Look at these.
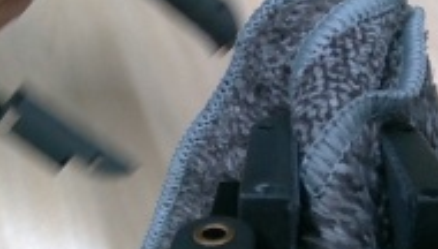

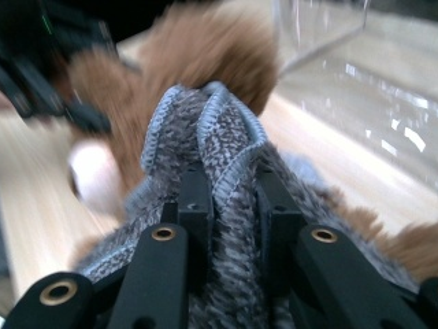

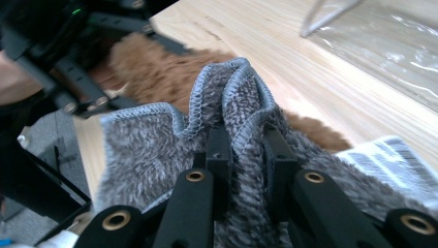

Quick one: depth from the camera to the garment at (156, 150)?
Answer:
113mm
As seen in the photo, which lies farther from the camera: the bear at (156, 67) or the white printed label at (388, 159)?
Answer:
the white printed label
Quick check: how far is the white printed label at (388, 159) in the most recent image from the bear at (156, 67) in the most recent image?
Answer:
206mm
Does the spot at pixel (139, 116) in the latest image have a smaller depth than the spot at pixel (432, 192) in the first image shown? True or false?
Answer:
false
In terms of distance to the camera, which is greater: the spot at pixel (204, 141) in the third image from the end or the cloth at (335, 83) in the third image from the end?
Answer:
the spot at pixel (204, 141) in the third image from the end
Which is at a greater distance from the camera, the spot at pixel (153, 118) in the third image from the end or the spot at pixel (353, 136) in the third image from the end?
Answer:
the spot at pixel (153, 118) in the third image from the end
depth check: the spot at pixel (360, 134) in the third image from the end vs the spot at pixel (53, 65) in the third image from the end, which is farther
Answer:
the spot at pixel (53, 65) in the third image from the end
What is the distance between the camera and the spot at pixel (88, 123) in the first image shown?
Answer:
285mm
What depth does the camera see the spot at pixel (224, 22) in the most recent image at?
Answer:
392mm
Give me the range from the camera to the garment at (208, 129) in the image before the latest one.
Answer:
105mm
